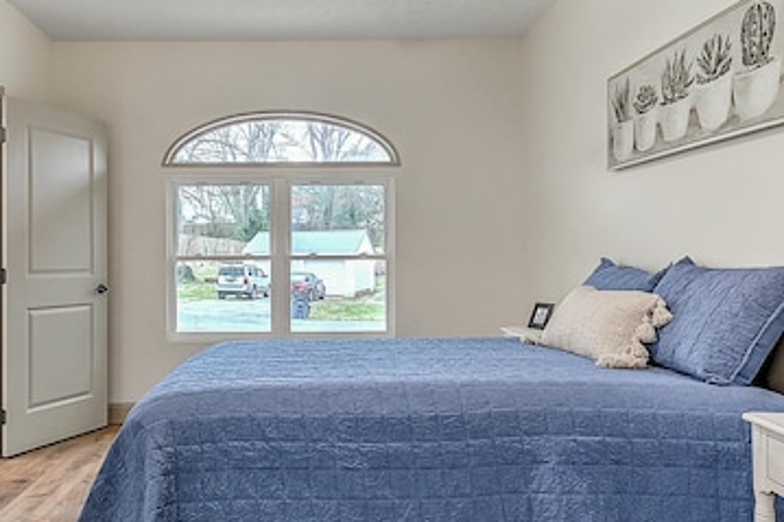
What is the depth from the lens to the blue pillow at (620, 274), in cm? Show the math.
Edges: (583, 284), (667, 267)
Real size across the view ≈ 36.1 cm
Size in pixels = √((667 − 583)² + (284 − 267)²) = 86 px
Focal length ≈ 690 px
Distance from the camera = focal length × real size / size in pixels = 690 × 36.1 / 86 = 289.6 cm
